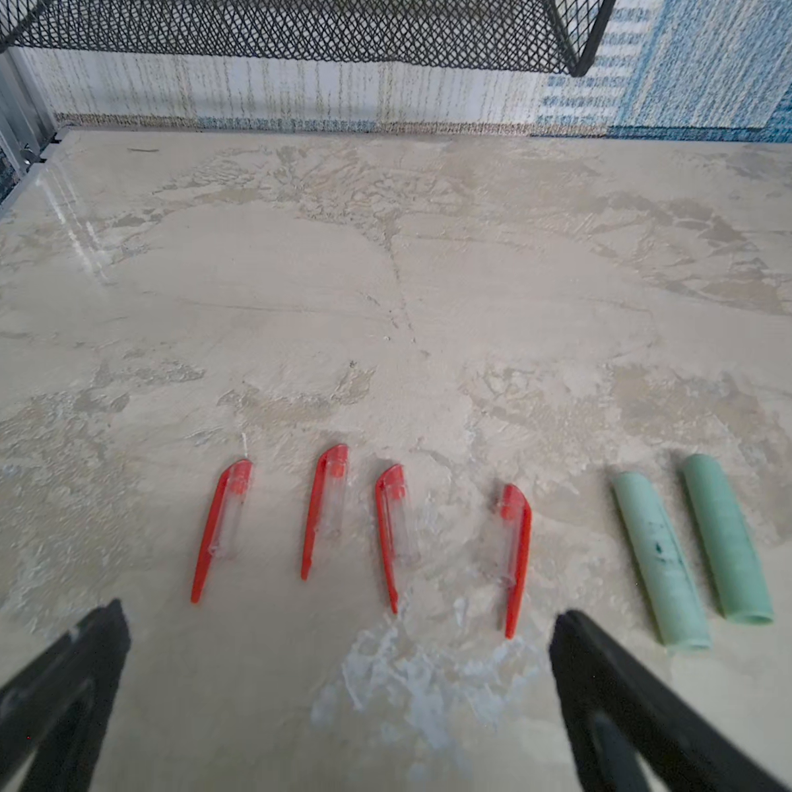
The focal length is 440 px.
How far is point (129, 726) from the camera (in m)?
0.139
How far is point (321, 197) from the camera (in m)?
0.306
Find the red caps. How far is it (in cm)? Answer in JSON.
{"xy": [323, 510], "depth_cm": 17.4}
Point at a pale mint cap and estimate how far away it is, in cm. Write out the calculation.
Location: (658, 558)
Edge pixels: (636, 569), (683, 554)
Size in the image = sqrt((683 - 636)^2 + (569 - 554)^2) = 49 px
Physical size: about 1.7 cm
Distance = focal length * physical size / size in the image = 440 * 1.7 / 49 = 15.3 cm
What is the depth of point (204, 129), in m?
0.368
